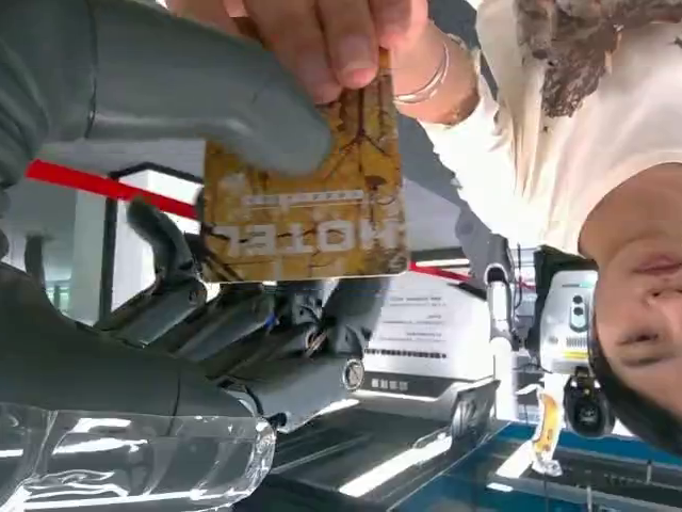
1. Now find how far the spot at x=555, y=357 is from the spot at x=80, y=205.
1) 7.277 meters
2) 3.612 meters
2
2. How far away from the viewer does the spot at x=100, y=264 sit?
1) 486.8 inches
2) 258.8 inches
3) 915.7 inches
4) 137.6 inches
4
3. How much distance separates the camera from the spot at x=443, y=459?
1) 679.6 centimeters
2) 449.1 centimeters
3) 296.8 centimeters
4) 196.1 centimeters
2
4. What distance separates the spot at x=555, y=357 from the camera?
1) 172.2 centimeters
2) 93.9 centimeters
1
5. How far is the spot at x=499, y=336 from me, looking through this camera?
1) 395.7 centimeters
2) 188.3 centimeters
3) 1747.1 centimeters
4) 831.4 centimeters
2
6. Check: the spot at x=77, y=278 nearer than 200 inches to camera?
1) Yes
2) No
1
